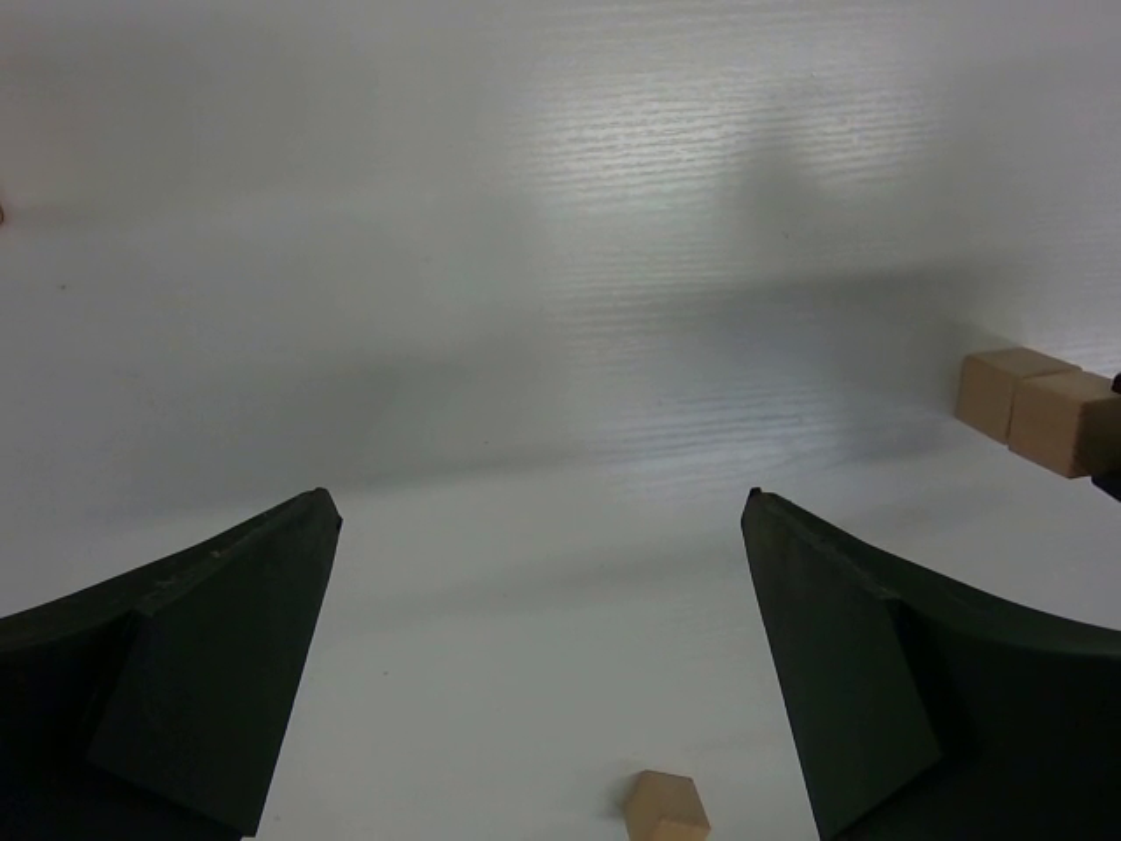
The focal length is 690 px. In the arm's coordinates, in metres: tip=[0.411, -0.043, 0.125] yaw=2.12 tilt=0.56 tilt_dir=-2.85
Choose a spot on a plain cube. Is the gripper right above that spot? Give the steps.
Plain cube: pixel (1064, 412)
Going straight down, the gripper lands at: (499, 371)
Error right in the image ~ 0.198 m
Error up in the image ~ -0.012 m
Image right, in the arm's axes = (cos(yaw), sin(yaw)) = (cos(2.12), sin(2.12)) = (-0.522, 0.853)
Image up, in the arm's axes = (-sin(yaw), cos(yaw)) = (-0.853, -0.522)
Move = error right * image right + error up * image up = 0.198 * (-0.522, 0.853) + (-0.012) * (-0.853, -0.522) = (-0.093, 0.175) m
Target = tip + move = (0.411, -0.043) + (-0.093, 0.175) = (0.318, 0.132) m
Length of the move = sqrt((-0.093)**2 + 0.175**2) = 0.198 m
Lined up (within 0.02 m)? 0.198 >= 0.02, so no
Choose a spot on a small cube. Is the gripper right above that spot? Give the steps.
Small cube: pixel (662, 810)
Going straight down, the gripper lands at: (499, 371)
Error right in the image ~ 0.071 m
Error up in the image ~ -0.224 m
Image right, in the arm's axes = (cos(yaw), sin(yaw)) = (cos(2.12), sin(2.12)) = (-0.522, 0.853)
Image up, in the arm's axes = (-sin(yaw), cos(yaw)) = (-0.853, -0.522)
Move = error right * image right + error up * image up = 0.071 * (-0.522, 0.853) + (-0.224) * (-0.853, -0.522) = (0.154, 0.177) m
Target = tip + move = (0.411, -0.043) + (0.154, 0.177) = (0.565, 0.134) m
Length of the move = sqrt(0.154**2 + 0.177**2) = 0.235 m
Lined up (within 0.02 m)? 0.235 >= 0.02, so no
